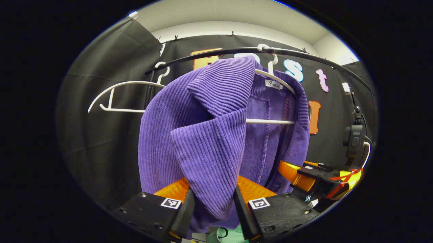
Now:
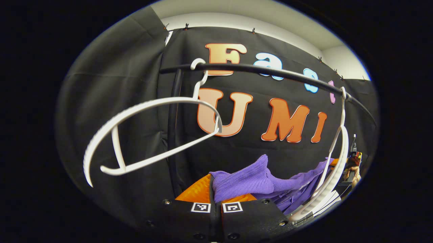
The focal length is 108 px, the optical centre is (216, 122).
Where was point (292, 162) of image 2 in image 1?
hidden
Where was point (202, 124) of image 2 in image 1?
hidden
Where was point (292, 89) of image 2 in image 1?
hidden
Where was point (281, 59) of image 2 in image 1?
[259, 55]
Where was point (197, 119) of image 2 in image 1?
hidden
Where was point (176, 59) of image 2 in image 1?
hidden
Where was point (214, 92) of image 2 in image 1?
hidden
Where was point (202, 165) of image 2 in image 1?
hidden
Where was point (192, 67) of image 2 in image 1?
[156, 67]
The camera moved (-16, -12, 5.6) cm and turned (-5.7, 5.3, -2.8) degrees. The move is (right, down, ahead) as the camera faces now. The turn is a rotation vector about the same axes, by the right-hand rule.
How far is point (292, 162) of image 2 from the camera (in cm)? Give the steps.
Match in image 1: hidden, so can't triangulate
Estimated depth ≈ 62.7 cm
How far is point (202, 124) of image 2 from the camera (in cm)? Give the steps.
Match in image 1: hidden, so can't triangulate
Estimated depth ≈ 64.6 cm
